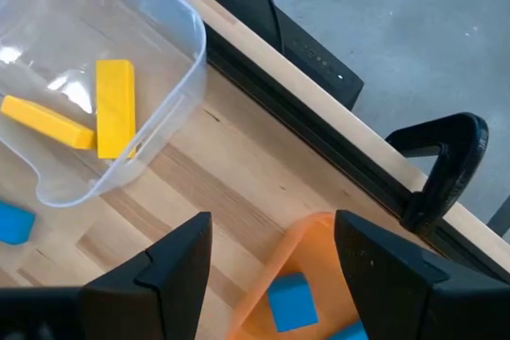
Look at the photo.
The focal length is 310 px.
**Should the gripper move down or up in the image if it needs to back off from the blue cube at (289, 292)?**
up

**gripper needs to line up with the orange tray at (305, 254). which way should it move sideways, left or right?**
right

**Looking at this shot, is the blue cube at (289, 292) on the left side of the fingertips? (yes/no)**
No

